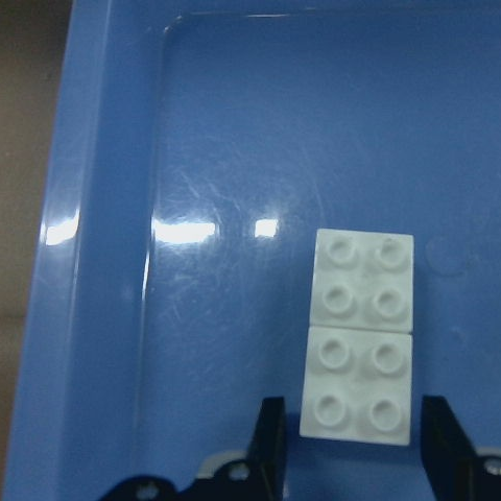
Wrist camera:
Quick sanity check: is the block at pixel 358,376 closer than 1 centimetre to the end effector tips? nope
